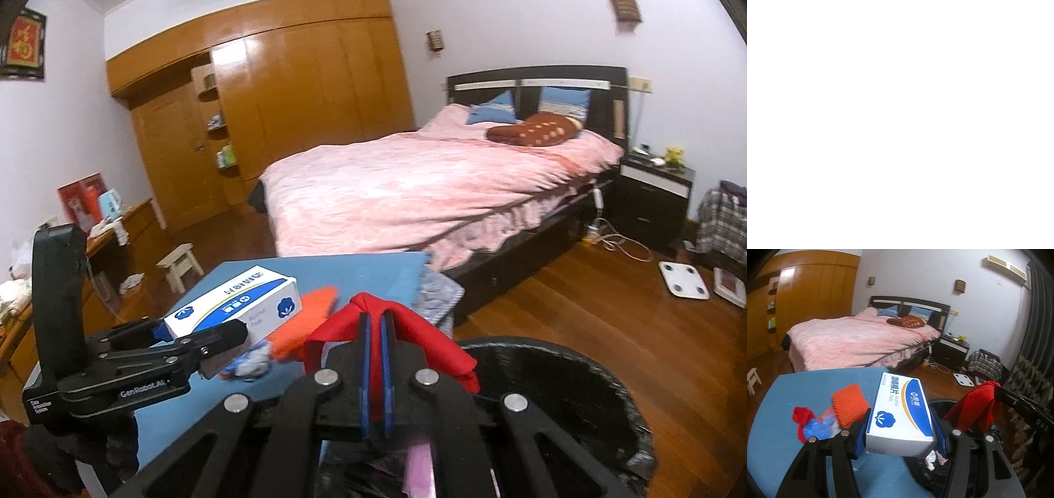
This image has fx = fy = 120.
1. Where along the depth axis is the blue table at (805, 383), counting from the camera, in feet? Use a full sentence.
The estimated depth of the blue table at (805, 383) from the camera is 1.2 feet.
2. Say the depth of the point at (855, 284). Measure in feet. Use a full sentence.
The camera's distance to the point at (855, 284) comes out to 8.0 feet.
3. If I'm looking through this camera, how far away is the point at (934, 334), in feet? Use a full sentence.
From the lens, the point at (934, 334) is about 5.8 feet away.
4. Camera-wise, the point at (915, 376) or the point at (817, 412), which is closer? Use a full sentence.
In this photo, of the point at (915, 376) and the point at (817, 412), the one closer to the camera is the point at (817, 412).
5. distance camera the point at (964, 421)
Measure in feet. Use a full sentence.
The point at (964, 421) is at a depth of 0.5 feet.
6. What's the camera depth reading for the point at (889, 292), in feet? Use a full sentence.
The camera is separated from the point at (889, 292) by 7.0 feet.
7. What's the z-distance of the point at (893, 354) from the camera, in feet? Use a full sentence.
From where the picture was taken, the point at (893, 354) is about 3.4 feet away.
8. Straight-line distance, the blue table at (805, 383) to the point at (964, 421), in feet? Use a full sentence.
Going straight from the blue table at (805, 383) to the point at (964, 421) covers 1.8 feet.
